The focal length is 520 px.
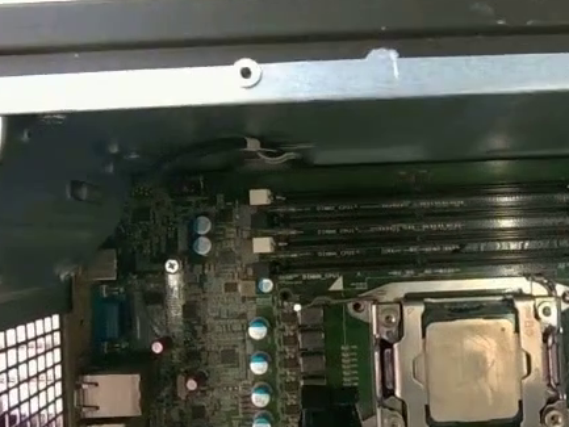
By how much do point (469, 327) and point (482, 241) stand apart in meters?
0.039

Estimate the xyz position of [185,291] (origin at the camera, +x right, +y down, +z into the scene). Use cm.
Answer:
(-4.4, 3.5, 23.4)

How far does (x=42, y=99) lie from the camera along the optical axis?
0.288 feet

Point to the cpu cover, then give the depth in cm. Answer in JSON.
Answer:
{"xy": [401, 331], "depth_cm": 22.6}

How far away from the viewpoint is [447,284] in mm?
231

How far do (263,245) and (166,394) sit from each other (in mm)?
82

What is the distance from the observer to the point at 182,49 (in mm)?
87

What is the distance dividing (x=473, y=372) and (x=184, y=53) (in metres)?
0.192

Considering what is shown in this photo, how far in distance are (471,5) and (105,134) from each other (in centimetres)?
11.3

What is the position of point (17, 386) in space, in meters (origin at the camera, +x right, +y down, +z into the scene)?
(-0.085, 0.055, 0.167)

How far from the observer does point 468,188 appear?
0.761ft

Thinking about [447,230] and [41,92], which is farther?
[447,230]

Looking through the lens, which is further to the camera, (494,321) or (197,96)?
(494,321)

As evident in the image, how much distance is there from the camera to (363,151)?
0.212m

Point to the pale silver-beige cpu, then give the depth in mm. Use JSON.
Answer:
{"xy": [475, 369], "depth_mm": 222}

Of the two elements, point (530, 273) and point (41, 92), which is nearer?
point (41, 92)

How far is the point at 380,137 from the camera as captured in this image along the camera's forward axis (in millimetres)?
188

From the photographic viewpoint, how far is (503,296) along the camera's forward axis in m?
0.227

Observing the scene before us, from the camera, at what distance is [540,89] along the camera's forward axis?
8.6 centimetres
